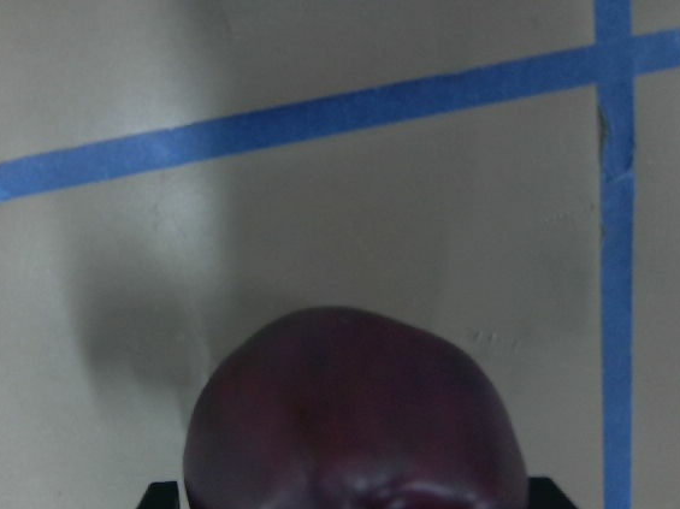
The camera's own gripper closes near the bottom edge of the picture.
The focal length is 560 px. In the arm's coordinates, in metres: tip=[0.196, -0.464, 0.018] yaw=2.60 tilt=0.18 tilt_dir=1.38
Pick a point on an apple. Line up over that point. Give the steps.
Apple: at (354, 447)
Spot straight below the gripper: (336, 444)
Offset right in the picture: about -0.004 m
Offset up in the picture: about 0.035 m
Picture right, in the arm's axes = (cos(yaw), sin(yaw)) = (cos(2.60), sin(2.60)) = (-0.857, 0.516)
Picture up, in the arm's axes = (-sin(yaw), cos(yaw)) = (-0.516, -0.857)
Move = offset right * picture right + offset up * picture up = -0.004 * (-0.857, 0.516) + 0.035 * (-0.516, -0.857) = (-0.015, -0.032) m
Goal = tip + move = (0.196, -0.464) + (-0.015, -0.032) = (0.181, -0.496) m
Length of the move = sqrt((-0.015)^2 + (-0.032)^2) = 0.035 m
Lined up already (within 0.02 m)? 0.035 >= 0.02, so no
